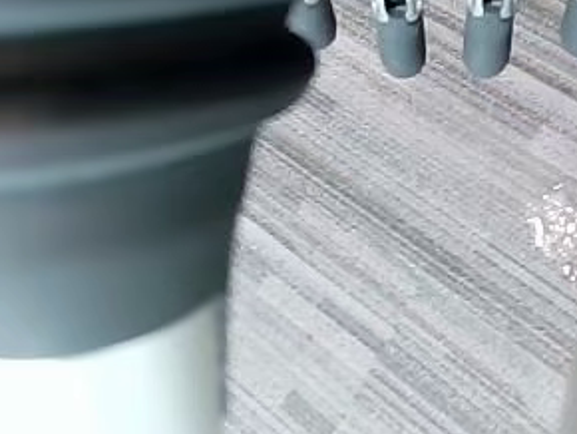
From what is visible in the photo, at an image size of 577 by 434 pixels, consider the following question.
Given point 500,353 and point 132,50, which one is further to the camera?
point 500,353

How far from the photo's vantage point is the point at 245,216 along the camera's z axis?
670mm

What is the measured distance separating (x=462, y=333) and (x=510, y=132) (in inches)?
7.78

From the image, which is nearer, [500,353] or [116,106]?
[116,106]

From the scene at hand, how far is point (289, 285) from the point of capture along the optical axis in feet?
2.15

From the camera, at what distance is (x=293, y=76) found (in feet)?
0.21

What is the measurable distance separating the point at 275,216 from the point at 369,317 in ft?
0.47

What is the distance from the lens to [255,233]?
66.8 centimetres

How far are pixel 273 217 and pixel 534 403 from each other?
1.035 ft

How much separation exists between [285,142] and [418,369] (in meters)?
0.27

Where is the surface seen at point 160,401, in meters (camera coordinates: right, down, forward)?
(-0.014, 0.021, 0.076)

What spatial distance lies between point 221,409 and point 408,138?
1.713ft

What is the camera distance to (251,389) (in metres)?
0.69

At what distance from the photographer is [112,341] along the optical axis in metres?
0.07

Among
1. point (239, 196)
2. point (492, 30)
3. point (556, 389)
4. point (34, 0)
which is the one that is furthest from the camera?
point (556, 389)

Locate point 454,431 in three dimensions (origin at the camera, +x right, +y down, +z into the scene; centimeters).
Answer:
(16.2, 20.7, 58.9)

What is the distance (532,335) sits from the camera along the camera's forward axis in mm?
541

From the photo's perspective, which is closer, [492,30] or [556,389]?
[492,30]

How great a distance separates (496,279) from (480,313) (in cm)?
3.6

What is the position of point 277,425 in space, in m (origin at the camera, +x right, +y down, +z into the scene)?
(-0.007, 0.216, 0.673)

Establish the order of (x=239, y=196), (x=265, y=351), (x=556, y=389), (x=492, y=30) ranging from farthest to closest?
(x=265, y=351)
(x=556, y=389)
(x=492, y=30)
(x=239, y=196)

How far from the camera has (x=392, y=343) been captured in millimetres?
606

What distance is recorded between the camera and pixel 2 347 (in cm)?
6.9
